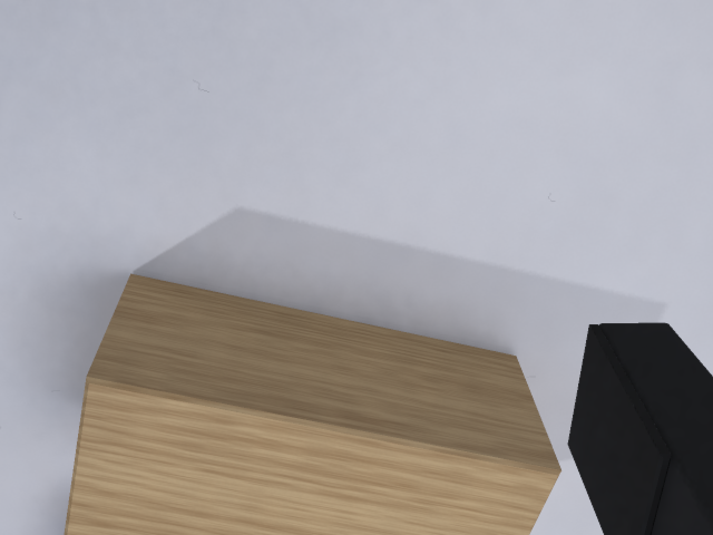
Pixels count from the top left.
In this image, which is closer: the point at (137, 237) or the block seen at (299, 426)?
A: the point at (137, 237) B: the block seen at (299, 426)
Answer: B
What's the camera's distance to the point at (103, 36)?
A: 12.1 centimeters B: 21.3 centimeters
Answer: B
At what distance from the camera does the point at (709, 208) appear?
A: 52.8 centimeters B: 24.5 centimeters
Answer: B
